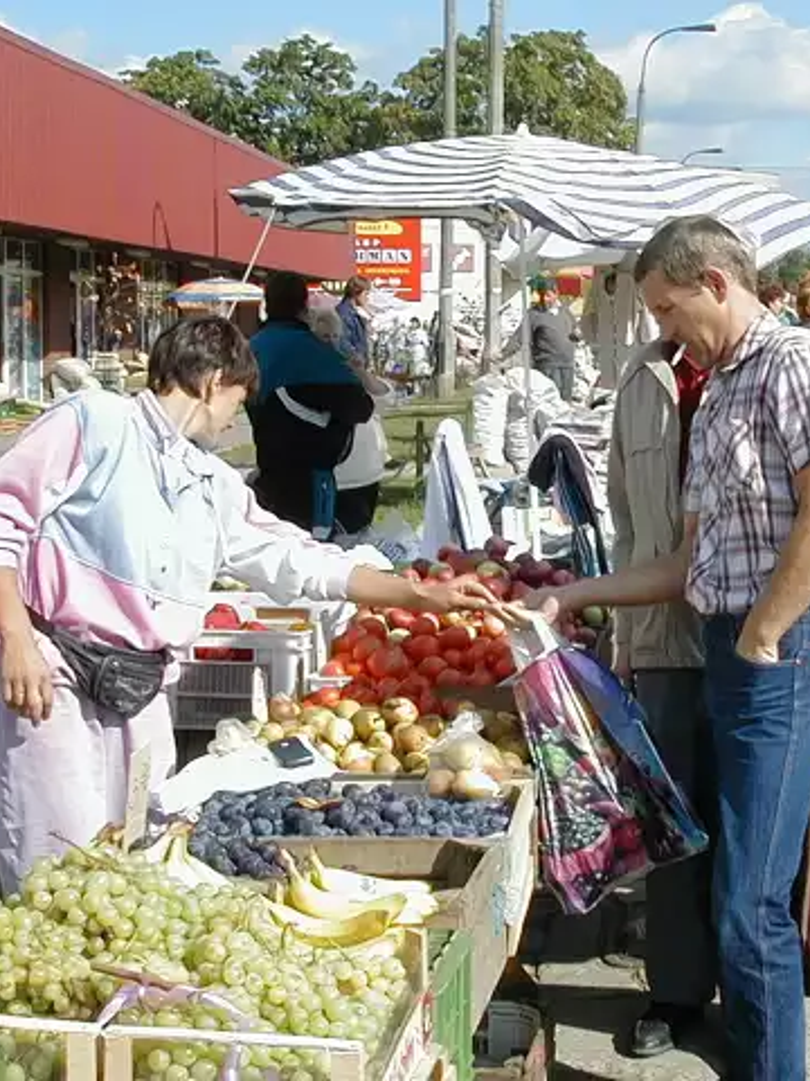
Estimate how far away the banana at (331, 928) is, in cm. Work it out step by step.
Edges: (269, 914), (393, 921)
Actual span ≈ 22.4 cm
Span in pixels = √((393 − 269)² + (921 − 914)²) = 124 px
Focal length ≈ 1880 px
Distance = focal length × actual span ÷ span in pixels = 1880 × 22.4 ÷ 124 = 339.6 cm
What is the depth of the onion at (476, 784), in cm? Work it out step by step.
Edges: (452, 787), (501, 787)
Actual span ≈ 11.0 cm
Span in pixels = 501 − 452 = 49 px
Distance = focal length × actual span ÷ span in pixels = 1880 × 11.0 ÷ 49 = 422.0 cm
